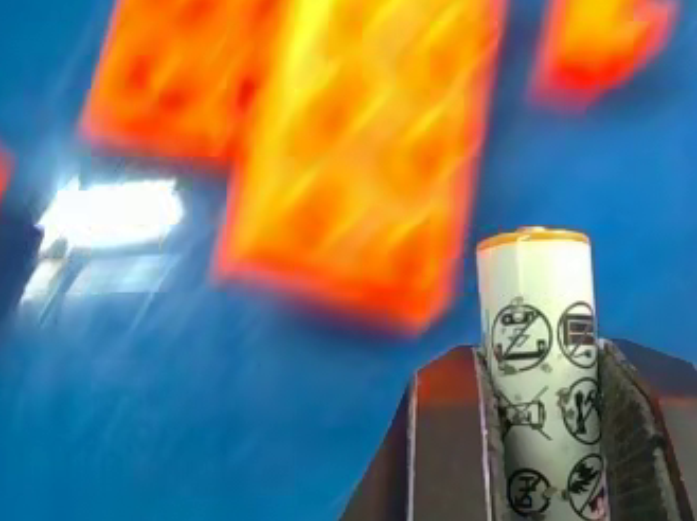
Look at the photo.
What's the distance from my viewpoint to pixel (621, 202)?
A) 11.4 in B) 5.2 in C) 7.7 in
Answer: B)
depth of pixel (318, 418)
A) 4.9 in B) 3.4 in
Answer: A)
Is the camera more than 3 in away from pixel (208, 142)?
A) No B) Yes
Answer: B)
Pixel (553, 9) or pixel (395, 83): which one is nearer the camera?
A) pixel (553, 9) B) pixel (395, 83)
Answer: B)
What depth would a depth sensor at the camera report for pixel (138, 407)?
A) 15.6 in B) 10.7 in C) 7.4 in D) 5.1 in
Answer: D)
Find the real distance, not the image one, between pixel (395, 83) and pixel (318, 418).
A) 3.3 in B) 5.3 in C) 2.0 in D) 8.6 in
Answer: C)
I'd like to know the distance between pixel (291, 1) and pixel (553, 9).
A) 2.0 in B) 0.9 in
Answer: A)
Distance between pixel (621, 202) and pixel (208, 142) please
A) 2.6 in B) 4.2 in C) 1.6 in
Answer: A)
